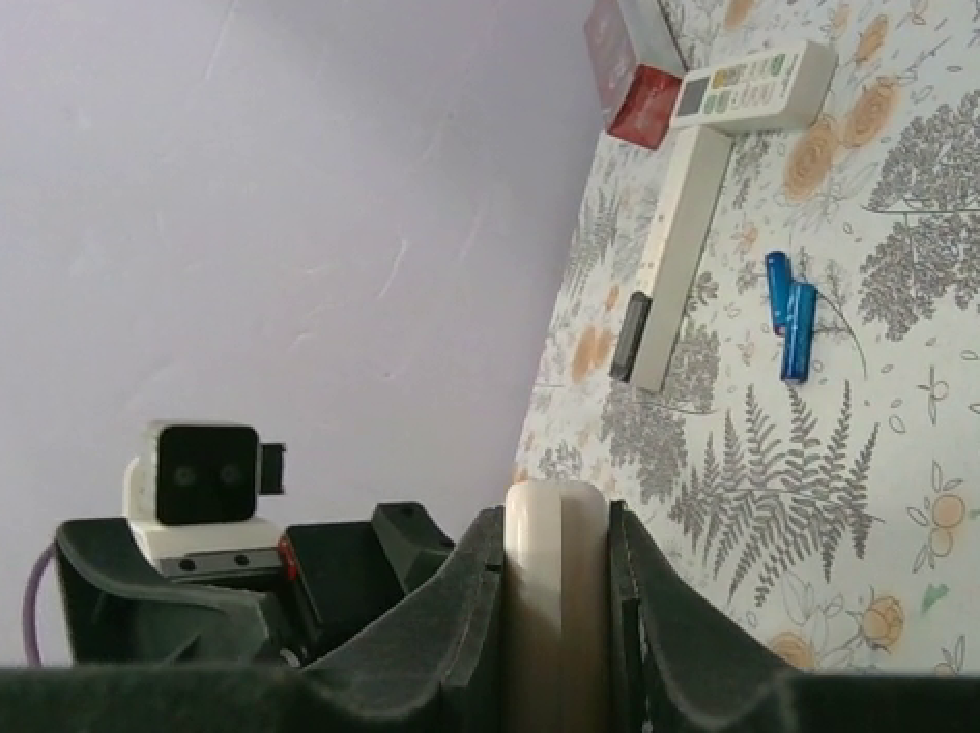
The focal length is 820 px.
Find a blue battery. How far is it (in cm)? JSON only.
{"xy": [802, 303], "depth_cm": 34.6}
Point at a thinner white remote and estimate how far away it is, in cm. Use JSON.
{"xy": [765, 92], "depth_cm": 39.2}
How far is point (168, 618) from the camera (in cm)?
23.2
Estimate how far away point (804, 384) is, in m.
0.343
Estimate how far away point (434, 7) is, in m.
0.710
